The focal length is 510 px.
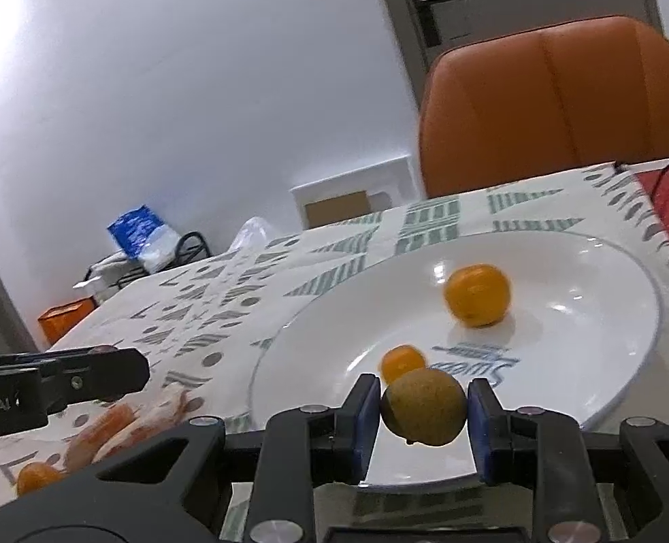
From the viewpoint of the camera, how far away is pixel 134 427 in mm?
297

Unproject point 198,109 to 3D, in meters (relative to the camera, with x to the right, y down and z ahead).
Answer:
(-0.549, -0.622, 1.874)

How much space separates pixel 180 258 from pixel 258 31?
92.5 cm

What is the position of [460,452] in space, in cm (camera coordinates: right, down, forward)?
(5.3, 7.9, 20.6)

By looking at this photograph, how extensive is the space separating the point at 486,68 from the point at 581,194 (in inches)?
15.12

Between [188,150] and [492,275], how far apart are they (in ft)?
6.173

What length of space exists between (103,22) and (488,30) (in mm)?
1552

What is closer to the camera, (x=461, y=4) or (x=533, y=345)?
(x=533, y=345)

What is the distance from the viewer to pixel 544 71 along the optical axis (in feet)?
2.306

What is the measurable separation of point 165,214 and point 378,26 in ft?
3.864

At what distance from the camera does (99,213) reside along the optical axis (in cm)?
222.6

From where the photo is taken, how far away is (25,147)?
86.33 inches

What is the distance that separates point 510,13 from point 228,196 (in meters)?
1.256

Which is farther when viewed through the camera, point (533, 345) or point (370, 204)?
point (370, 204)

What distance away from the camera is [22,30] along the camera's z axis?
1918 mm

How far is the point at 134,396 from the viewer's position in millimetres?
375

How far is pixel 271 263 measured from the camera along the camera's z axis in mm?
544

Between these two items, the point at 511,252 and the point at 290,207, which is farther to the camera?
the point at 290,207

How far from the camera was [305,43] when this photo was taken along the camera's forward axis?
165.9 cm

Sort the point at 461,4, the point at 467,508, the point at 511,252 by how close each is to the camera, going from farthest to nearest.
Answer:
the point at 461,4, the point at 511,252, the point at 467,508

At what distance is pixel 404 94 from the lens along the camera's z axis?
1645 millimetres

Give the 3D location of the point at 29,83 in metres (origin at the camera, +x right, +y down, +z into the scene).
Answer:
(-1.527, -0.879, 2.028)

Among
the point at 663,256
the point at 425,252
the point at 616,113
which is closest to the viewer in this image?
the point at 663,256
